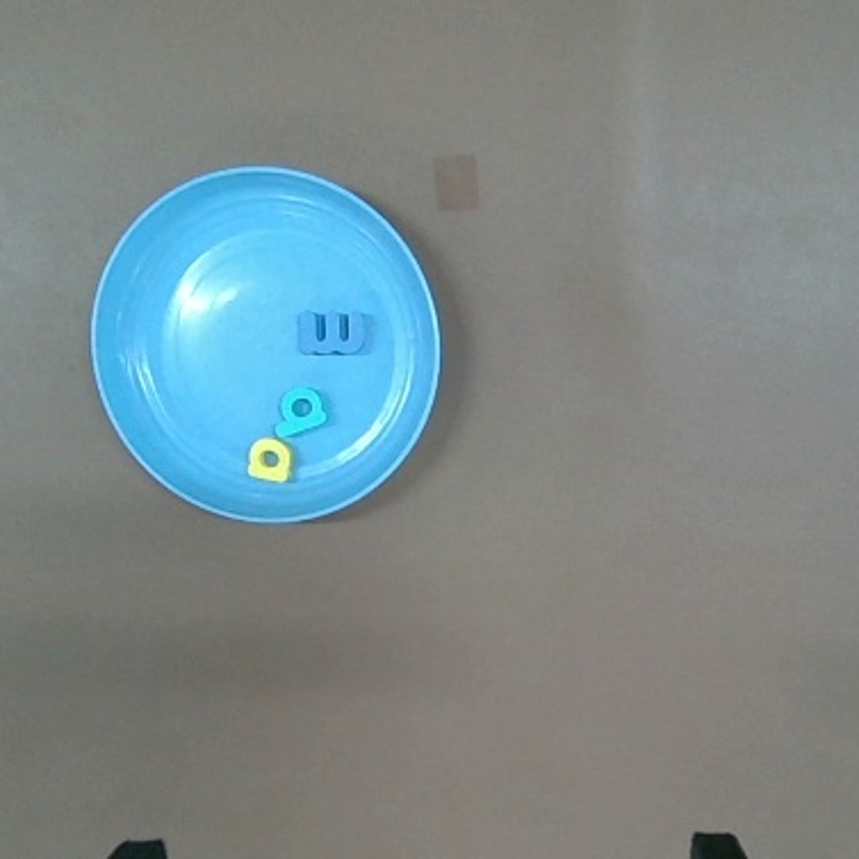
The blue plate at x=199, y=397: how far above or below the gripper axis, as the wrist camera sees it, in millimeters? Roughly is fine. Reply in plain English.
The gripper's vertical error to the blue plate, expressed in its own frame, is 103 mm up.
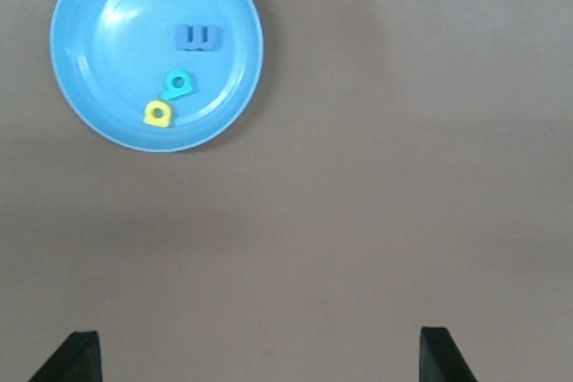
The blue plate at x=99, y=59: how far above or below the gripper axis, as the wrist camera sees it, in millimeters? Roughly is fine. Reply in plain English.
The gripper's vertical error to the blue plate at x=99, y=59, expressed in its own frame, is 104 mm up.
